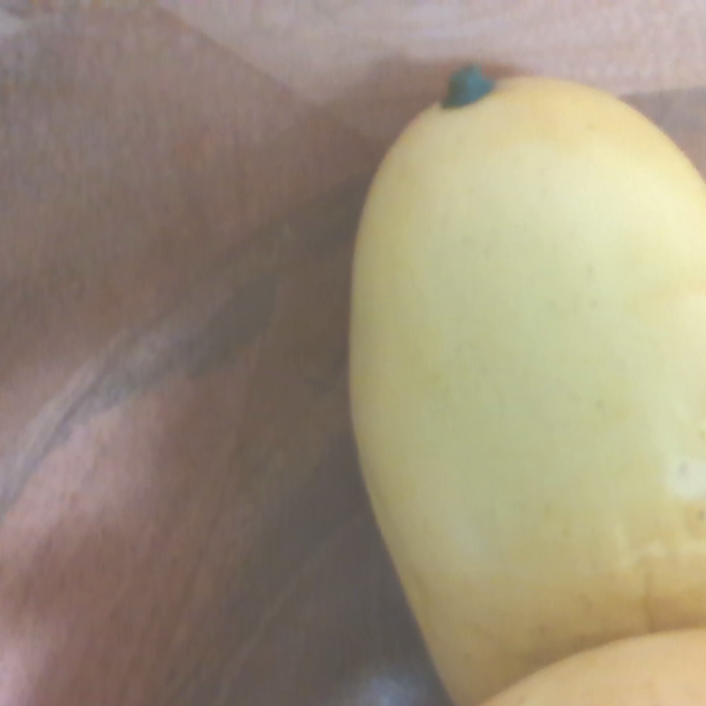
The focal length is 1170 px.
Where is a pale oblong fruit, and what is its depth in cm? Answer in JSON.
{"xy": [575, 426], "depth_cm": 12.2}
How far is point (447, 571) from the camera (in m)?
0.132
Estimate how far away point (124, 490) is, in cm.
15.7
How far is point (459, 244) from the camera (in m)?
0.125
